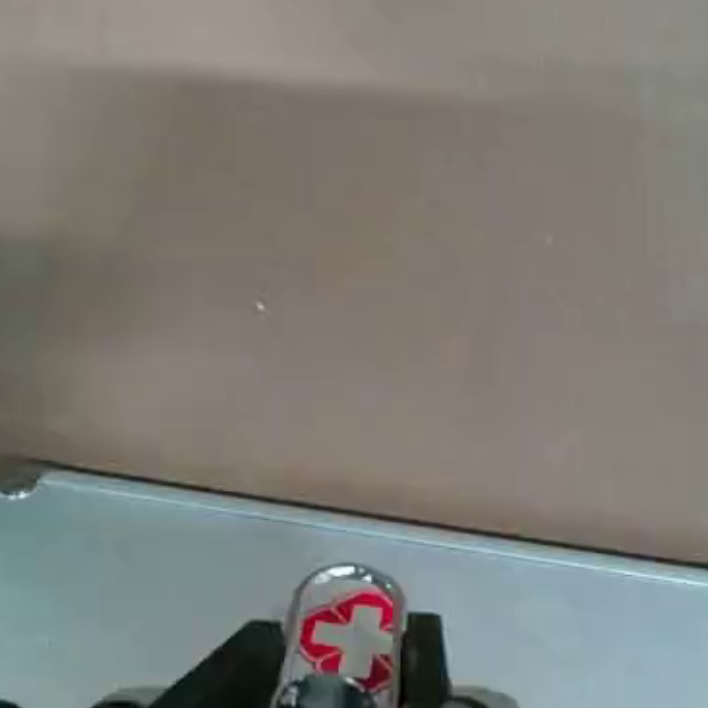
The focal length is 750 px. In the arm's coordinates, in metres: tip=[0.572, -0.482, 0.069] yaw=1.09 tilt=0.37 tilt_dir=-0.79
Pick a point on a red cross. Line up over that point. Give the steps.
Red cross: at (343, 637)
Where the gripper would land: (340, 652)
Error right in the image ~ -0.003 m
Error up in the image ~ -0.008 m
Image right, in the arm's axes = (cos(yaw), sin(yaw)) = (cos(1.09), sin(1.09)) = (0.462, 0.887)
Image up, in the arm's axes = (-sin(yaw), cos(yaw)) = (-0.887, 0.462)
Move = error right * image right + error up * image up = -0.003 * (0.462, 0.887) + (-0.008) * (-0.887, 0.462) = (0.006, -0.006) m
New position = tip + move = (0.572, -0.482) + (0.006, -0.006) = (0.578, -0.488) m
Length of the move = sqrt(0.006**2 + (-0.006)**2) = 0.008 m
Lined up before the move (within 0.02 m)? 0.008 < 0.02, so yes
